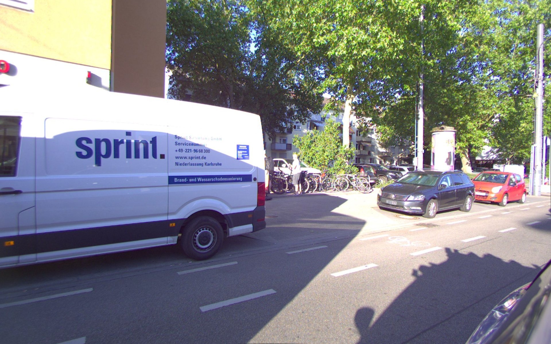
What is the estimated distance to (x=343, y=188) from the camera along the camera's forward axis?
14886mm

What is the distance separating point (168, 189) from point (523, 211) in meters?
12.8

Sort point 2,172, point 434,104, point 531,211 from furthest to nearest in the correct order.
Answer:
point 434,104, point 531,211, point 2,172

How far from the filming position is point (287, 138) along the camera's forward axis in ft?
163

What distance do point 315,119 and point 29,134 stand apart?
50.4 metres

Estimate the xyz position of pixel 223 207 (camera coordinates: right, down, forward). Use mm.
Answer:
(-818, 646, 4877)

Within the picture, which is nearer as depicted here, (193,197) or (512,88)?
(193,197)

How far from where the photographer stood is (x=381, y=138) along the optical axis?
176ft

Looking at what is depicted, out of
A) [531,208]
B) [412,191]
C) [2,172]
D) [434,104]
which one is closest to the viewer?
[2,172]

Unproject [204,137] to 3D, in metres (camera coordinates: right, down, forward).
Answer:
(-1.11, -0.49, 4.70)

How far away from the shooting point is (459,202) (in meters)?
10.0

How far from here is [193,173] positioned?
4614mm

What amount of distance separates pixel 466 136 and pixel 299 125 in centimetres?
3057

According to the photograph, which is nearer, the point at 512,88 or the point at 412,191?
the point at 412,191

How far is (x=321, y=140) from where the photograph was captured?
17.2 m

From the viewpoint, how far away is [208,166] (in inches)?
188

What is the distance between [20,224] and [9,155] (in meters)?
0.81

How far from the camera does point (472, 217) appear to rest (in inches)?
361

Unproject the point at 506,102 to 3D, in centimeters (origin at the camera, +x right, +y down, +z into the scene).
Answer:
(1822, -497, 2210)

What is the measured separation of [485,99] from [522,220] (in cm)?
1811

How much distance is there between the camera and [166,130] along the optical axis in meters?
4.42

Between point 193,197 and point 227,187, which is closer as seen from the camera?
point 193,197

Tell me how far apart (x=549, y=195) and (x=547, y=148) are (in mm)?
6199
